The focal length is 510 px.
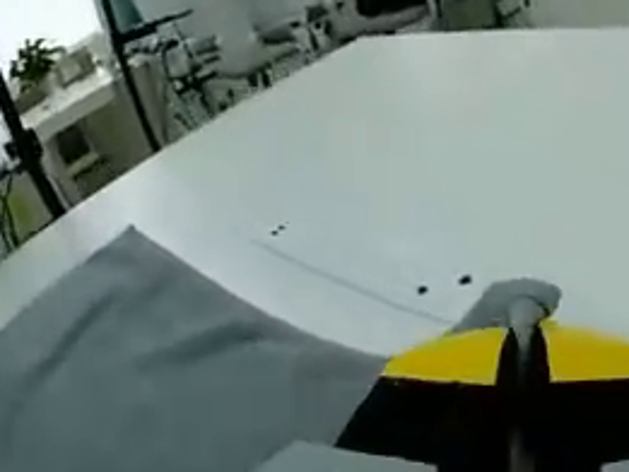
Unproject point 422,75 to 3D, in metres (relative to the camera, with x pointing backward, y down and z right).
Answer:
(-0.771, -0.255, 0.169)

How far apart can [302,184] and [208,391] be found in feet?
0.974

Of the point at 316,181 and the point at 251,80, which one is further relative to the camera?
the point at 251,80

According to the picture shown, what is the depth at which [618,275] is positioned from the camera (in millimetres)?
306

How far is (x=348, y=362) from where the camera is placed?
35.7cm

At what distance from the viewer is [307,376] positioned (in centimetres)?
36.1

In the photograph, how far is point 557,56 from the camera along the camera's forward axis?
647mm

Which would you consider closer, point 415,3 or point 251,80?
point 415,3

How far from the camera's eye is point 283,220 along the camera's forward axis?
1.821 ft

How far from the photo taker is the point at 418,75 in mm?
780

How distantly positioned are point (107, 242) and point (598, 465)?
2.323ft

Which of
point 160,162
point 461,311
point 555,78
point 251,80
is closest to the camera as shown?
point 461,311

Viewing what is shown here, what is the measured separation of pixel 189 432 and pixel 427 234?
26.3cm

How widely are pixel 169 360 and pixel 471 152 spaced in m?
0.370

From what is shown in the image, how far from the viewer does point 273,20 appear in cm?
345.7

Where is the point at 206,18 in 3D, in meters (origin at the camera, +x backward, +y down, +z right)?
(-4.784, -2.050, -1.207)

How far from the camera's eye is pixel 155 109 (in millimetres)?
2339

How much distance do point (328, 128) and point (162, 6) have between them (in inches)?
180.52

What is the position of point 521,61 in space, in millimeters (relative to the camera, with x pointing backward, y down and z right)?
(-683, -259, 305)

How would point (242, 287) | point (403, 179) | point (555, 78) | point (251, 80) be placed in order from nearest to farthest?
point (242, 287) → point (403, 179) → point (555, 78) → point (251, 80)

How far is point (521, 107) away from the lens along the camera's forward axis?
0.563 m

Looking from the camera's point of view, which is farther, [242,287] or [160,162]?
[160,162]

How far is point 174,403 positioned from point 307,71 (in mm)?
815
